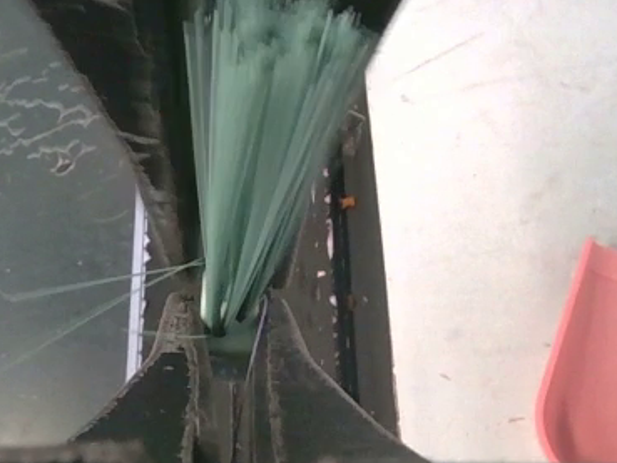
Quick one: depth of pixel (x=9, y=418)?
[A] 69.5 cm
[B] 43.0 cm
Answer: [B] 43.0 cm
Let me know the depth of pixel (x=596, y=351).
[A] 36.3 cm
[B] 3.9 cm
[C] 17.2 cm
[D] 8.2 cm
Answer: [A] 36.3 cm
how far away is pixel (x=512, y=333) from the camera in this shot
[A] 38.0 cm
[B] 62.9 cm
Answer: [A] 38.0 cm
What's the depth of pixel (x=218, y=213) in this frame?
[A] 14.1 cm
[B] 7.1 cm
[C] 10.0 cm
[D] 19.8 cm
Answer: [C] 10.0 cm
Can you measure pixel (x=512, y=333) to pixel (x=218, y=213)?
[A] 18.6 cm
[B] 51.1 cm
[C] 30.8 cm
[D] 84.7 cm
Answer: [C] 30.8 cm
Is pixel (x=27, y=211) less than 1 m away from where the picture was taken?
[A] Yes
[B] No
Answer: [A] Yes
